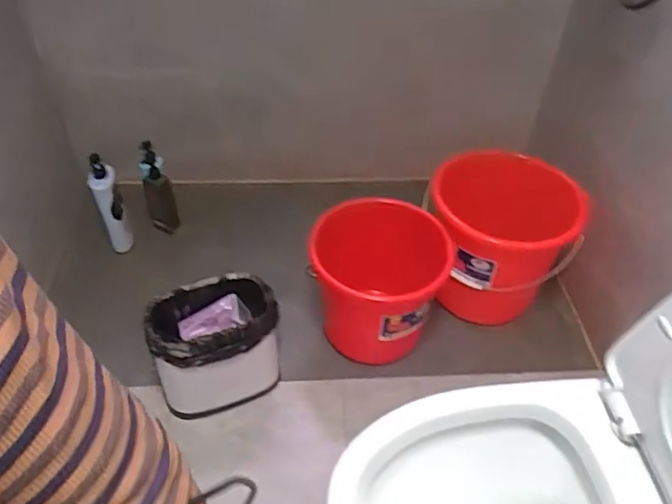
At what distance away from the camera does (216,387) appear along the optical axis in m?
1.32

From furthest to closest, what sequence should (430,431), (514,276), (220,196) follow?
(220,196) → (514,276) → (430,431)

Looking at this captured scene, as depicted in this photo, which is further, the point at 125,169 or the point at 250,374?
the point at 125,169

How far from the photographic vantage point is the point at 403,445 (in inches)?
35.41

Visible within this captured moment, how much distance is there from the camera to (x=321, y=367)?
5.022 feet

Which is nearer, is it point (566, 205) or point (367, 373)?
point (566, 205)

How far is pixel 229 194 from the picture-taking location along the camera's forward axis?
5.901 ft

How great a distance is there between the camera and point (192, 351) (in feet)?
3.77

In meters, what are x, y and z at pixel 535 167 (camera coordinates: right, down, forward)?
(0.460, -0.194, 1.322)

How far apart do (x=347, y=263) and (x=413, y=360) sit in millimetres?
308

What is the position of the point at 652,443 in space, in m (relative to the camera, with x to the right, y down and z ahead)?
(0.455, 0.275, 0.825)

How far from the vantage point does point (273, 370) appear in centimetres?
134.2

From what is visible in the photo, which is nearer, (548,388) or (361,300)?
(548,388)

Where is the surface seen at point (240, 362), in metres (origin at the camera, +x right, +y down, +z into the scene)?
(-0.222, 0.256, 1.332)

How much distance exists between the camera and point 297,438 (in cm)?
123.3

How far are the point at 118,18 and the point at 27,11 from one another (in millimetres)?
304

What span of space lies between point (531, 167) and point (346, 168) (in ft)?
2.13

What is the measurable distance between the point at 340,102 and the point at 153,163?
0.56m

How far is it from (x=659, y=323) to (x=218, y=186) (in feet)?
4.34

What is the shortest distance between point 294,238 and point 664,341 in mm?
1125

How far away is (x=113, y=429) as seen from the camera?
0.27 meters

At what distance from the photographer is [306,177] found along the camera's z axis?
1805mm

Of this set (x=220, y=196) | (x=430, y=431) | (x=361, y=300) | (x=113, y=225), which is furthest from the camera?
(x=220, y=196)
